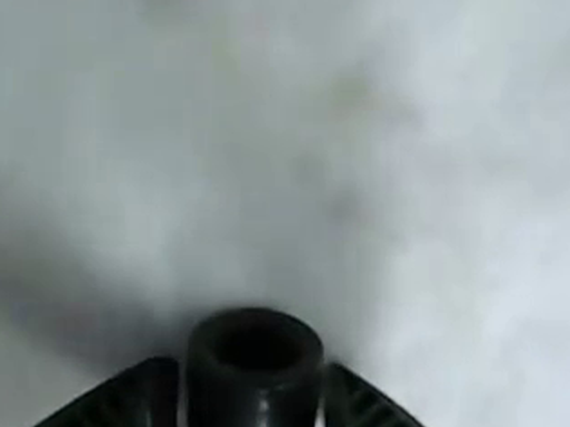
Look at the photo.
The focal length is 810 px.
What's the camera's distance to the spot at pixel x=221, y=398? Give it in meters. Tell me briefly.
The camera is separated from the spot at pixel x=221, y=398 by 0.11 meters.
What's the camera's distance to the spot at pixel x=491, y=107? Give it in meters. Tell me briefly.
The camera is separated from the spot at pixel x=491, y=107 by 0.10 meters.
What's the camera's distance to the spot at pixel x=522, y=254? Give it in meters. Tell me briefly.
The camera is separated from the spot at pixel x=522, y=254 by 0.11 meters.
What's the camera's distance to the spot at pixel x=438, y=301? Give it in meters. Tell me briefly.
The camera is separated from the spot at pixel x=438, y=301 by 0.11 meters.
